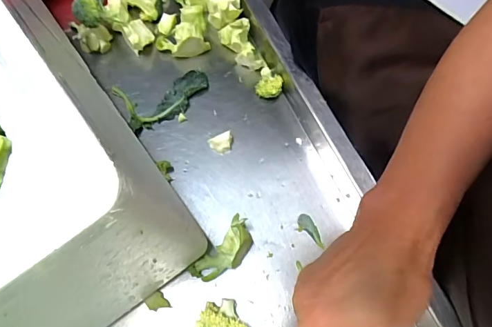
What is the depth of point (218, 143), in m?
0.450
